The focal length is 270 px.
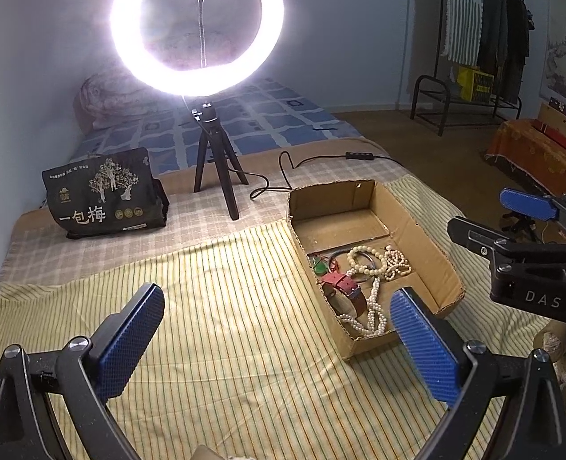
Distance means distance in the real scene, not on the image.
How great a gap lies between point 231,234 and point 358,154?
1.264 ft

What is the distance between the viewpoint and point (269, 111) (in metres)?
0.976

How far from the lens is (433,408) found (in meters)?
0.228

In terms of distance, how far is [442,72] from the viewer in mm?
1768

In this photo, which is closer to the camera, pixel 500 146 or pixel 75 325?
pixel 75 325

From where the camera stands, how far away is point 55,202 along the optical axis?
0.379 m

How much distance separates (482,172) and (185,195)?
159.9cm

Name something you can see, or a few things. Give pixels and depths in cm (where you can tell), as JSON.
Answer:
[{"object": "black printed bag", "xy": [105, 196], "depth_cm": 40.0}, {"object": "box", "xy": [442, 258], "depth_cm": 31.9}, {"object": "lit ring light", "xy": [198, 18]}]

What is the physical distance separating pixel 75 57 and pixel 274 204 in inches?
46.26

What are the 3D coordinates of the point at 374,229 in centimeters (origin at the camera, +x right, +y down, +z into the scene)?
(15.3, 0.0, 43.9)

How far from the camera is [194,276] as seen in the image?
378 millimetres

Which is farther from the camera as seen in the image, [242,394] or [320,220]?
[320,220]

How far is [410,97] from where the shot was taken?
1.954 meters

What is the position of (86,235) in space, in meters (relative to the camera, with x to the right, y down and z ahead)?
(-0.376, 0.017, 0.429)

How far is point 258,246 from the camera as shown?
16.64 inches

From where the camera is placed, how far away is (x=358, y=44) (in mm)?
1558

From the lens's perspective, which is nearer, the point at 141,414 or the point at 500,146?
the point at 141,414

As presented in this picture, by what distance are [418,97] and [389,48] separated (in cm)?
53.9
